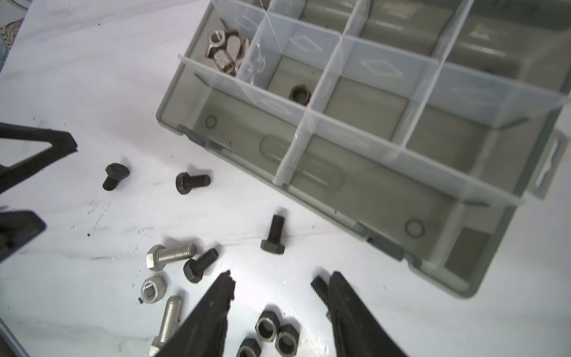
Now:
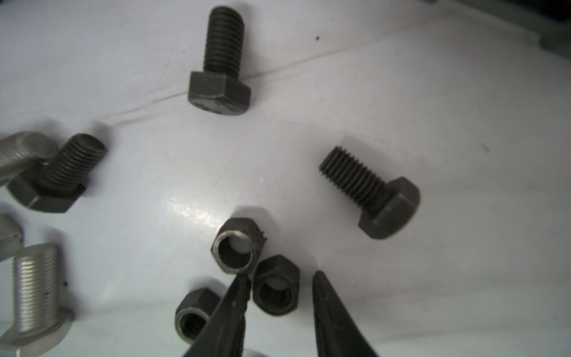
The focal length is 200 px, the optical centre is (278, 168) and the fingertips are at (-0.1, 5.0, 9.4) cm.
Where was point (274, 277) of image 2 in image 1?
[286, 337]
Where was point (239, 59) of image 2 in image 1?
[281, 233]
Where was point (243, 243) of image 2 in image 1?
[269, 325]
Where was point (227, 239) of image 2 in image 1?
[262, 322]
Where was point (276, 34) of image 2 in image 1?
[296, 221]
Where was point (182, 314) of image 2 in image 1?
[242, 349]
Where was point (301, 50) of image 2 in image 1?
[306, 229]
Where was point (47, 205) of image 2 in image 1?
[194, 279]
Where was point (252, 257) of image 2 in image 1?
[274, 331]
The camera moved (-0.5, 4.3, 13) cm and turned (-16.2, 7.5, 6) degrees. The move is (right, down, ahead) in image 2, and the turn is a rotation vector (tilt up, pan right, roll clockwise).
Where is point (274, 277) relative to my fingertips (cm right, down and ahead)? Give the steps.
Same point in image 1: (286, 337)
Lens distortion: small, but non-square pixels can throw off triangulation
Estimated depth: about 8.9 cm
Right of the camera: about -0.1 cm
Down from the camera: about 4.6 cm
Offset = (right, down, depth) - fingertips = (-0.1, 4.6, 8.9) - (-0.1, 5.0, 9.4) = (0.0, -0.4, -0.5) cm
Would closing now pinch that exact spot? yes
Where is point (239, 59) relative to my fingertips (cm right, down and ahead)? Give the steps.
Same point in image 1: (281, 233)
Lens distortion: small, but non-square pixels can throw off triangulation
Estimated depth: about 7.8 cm
Right of the camera: about -1.5 cm
Down from the camera: about -4.0 cm
Offset = (right, down, depth) - fingertips = (-1.5, -4.0, 7.8) - (-0.1, 5.0, 9.4) = (-1.4, -9.0, -1.6) cm
Would closing now pinch that exact spot? no
